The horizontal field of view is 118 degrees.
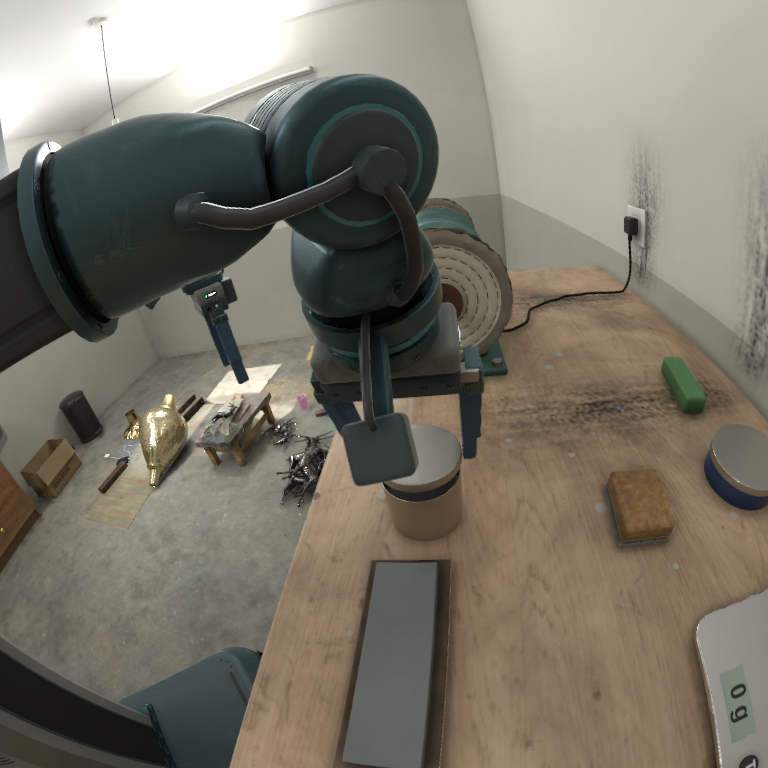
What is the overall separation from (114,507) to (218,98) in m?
2.928

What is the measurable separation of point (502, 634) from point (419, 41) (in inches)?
115.81

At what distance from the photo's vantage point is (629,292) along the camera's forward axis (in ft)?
2.387

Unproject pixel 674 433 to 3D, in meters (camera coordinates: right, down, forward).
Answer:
(0.358, 0.061, 0.360)

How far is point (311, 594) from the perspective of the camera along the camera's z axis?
296 millimetres

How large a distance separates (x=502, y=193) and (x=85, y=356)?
3.607 meters

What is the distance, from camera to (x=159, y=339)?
336.2cm

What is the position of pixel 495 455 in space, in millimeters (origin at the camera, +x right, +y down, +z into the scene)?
(126, 81, 406)

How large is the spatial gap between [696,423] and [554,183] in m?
1.150

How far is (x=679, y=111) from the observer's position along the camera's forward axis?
36.6cm

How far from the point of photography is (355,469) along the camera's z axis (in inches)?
5.23

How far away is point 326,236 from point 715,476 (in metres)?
0.427

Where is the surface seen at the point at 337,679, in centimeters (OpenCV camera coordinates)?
(-3.6, 22.9, 22.4)

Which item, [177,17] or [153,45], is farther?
[153,45]

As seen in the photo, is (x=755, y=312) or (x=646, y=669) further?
(x=755, y=312)

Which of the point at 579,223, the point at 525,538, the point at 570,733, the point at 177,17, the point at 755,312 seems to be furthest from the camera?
the point at 177,17

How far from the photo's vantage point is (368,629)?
9.16 inches

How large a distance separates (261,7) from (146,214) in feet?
9.281

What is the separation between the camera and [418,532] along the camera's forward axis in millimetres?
321

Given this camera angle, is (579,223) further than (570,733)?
Yes

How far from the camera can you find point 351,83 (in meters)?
0.085

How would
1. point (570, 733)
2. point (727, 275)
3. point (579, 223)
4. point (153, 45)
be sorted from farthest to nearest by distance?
point (153, 45), point (579, 223), point (727, 275), point (570, 733)

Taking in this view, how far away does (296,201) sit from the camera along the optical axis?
0.304 feet
